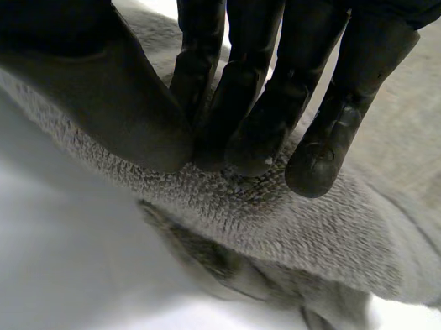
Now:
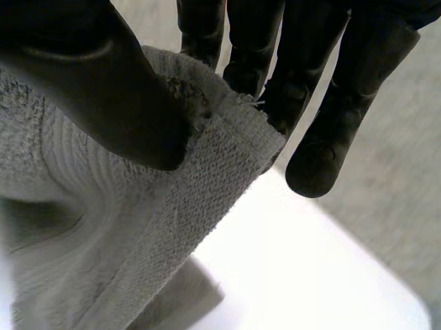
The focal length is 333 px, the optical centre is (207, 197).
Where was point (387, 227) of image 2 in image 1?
out of view
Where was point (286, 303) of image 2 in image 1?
out of view
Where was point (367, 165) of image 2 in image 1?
out of view
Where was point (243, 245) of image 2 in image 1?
out of view
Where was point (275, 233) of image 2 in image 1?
out of view
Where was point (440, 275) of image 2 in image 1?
out of view
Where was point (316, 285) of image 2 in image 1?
out of view
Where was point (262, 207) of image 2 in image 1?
out of view
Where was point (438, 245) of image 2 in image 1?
out of view
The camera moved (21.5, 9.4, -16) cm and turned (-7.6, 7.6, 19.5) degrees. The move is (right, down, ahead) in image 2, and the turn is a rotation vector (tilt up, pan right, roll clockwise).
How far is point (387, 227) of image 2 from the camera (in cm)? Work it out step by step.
Same point in image 1: out of view, so can't triangulate
Estimated depth ~ 62.5 cm
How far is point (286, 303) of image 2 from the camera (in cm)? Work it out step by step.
Same point in image 1: out of view, so can't triangulate
Estimated depth ~ 43.8 cm
